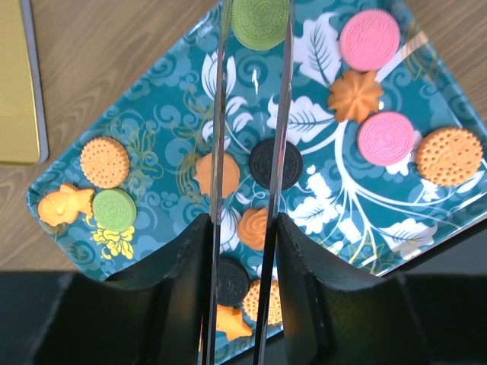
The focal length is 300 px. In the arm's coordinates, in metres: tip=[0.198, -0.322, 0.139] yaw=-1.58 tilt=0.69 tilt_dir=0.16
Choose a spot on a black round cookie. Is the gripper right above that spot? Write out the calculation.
Black round cookie: at (233, 280)
Where the gripper would land: (261, 179)
Offset right in the image ≈ -0.026 m
Offset up in the image ≈ -0.096 m
Image right, in the arm's axes = (cos(yaw), sin(yaw)) = (cos(-1.58), sin(-1.58)) = (-0.009, -1.000)
Image up, in the arm's axes = (-sin(yaw), cos(yaw)) = (1.000, -0.009)
Move = offset right × image right + offset up × image up = -0.026 × (-0.009, -1.000) + (-0.096) × (1.000, -0.009) = (-0.096, 0.027) m
New position = tip + move = (0.198, -0.322) + (-0.096, 0.027) = (0.102, -0.295) m
Length of the move = √((-0.096)² + 0.027²) = 0.100 m
Lined up (within 0.02 m)? 0.100 ≥ 0.02, so no
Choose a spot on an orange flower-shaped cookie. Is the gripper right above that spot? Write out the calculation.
Orange flower-shaped cookie: at (355, 93)
Where the gripper would land: (261, 179)
Offset right in the image ≈ 0.074 m
Offset up in the image ≈ 0.072 m
Image right, in the arm's axes = (cos(yaw), sin(yaw)) = (cos(-1.58), sin(-1.58)) = (-0.009, -1.000)
Image up, in the arm's axes = (-sin(yaw), cos(yaw)) = (1.000, -0.009)
Move = offset right × image right + offset up × image up = 0.074 × (-0.009, -1.000) + 0.072 × (1.000, -0.009) = (0.071, -0.075) m
New position = tip + move = (0.198, -0.322) + (0.071, -0.075) = (0.269, -0.397) m
Length of the move = √(0.071² + (-0.075)²) = 0.103 m
Lined up (within 0.02 m)? 0.103 ≥ 0.02, so no
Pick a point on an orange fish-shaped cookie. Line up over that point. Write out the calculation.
Orange fish-shaped cookie: at (62, 205)
Where the gripper would land: (261, 179)
Offset right in the image ≈ -0.198 m
Offset up in the image ≈ -0.030 m
Image right, in the arm's axes = (cos(yaw), sin(yaw)) = (cos(-1.58), sin(-1.58)) = (-0.009, -1.000)
Image up, in the arm's axes = (-sin(yaw), cos(yaw)) = (1.000, -0.009)
Move = offset right × image right + offset up × image up = -0.198 × (-0.009, -1.000) + (-0.030) × (1.000, -0.009) = (-0.028, 0.198) m
New position = tip + move = (0.198, -0.322) + (-0.028, 0.198) = (0.170, -0.124) m
Length of the move = √((-0.028)² + 0.198²) = 0.200 m
Lined up already (within 0.02 m)? 0.200 ≥ 0.02, so no
